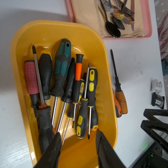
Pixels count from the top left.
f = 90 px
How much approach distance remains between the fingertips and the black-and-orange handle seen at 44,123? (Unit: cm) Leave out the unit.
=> 5
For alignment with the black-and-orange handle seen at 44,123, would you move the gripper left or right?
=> left
